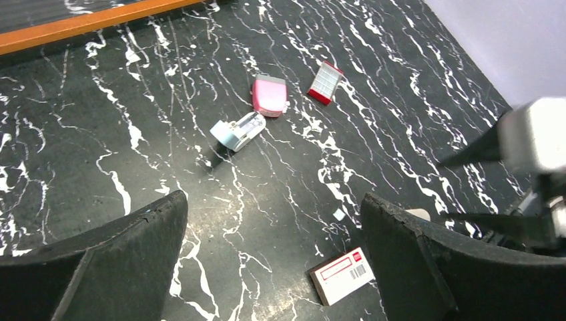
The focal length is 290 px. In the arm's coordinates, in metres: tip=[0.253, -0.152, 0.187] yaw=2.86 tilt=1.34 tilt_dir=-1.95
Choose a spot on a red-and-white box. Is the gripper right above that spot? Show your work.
Red-and-white box: pixel (344, 274)
Spot straight below the gripper: (213, 249)
Error right in the picture ≈ 0.146 m
Error up in the picture ≈ -0.021 m
Picture right, in the arm's axes = (cos(yaw), sin(yaw)) = (cos(2.86), sin(2.86)) = (-0.961, 0.278)
Picture up, in the arm's axes = (-sin(yaw), cos(yaw)) = (-0.278, -0.961)
Move = error right × picture right + error up × picture up = 0.146 × (-0.961, 0.278) + (-0.021) × (-0.278, -0.961) = (-0.134, 0.061) m
New position = tip + move = (0.253, -0.152) + (-0.134, 0.061) = (0.119, -0.091) m
Distance to move = √((-0.134)² + 0.061²) = 0.147 m
Lined up (within 0.02 m)? 0.147 ≥ 0.02, so no
